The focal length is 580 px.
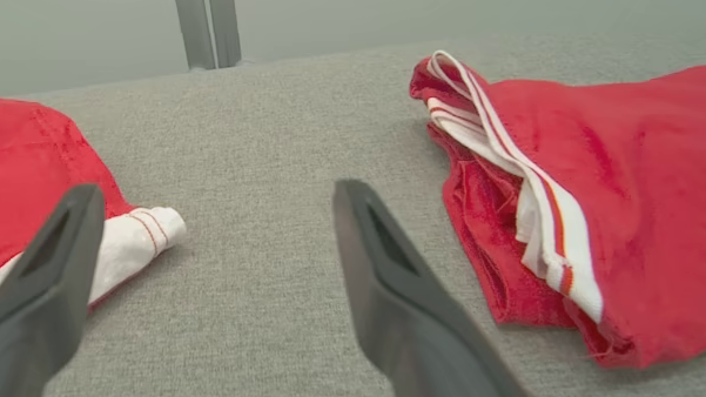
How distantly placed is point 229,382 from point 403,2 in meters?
0.64

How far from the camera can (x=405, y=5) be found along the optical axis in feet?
2.50

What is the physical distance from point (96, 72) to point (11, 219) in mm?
560

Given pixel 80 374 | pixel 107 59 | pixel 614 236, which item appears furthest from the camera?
pixel 107 59

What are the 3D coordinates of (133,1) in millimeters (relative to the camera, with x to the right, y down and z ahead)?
(-272, -251, 685)

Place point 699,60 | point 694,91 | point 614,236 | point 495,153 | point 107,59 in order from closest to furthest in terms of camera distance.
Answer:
point 614,236 < point 495,153 < point 694,91 < point 699,60 < point 107,59

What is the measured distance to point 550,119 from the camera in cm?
31.1

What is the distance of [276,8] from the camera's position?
0.73 metres

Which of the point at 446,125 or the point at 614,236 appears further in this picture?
the point at 446,125

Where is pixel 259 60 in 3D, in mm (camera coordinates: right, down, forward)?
(-122, -185, 765)

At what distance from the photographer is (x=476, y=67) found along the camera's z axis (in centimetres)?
43.4

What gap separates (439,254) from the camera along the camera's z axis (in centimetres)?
27.7

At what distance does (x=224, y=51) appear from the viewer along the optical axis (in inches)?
29.67

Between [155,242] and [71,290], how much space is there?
17.8 cm

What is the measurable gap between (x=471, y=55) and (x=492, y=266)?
0.789 feet

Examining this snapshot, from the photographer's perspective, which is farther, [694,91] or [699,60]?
[699,60]

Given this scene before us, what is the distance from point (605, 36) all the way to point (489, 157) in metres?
0.25

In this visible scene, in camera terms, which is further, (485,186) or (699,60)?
(699,60)

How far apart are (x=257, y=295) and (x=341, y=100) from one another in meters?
0.18

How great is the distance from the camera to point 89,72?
727 mm

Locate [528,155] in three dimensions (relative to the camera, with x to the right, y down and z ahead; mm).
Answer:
(76, -20, 286)

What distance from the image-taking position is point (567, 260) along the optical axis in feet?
0.74

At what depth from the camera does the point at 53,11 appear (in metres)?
0.67
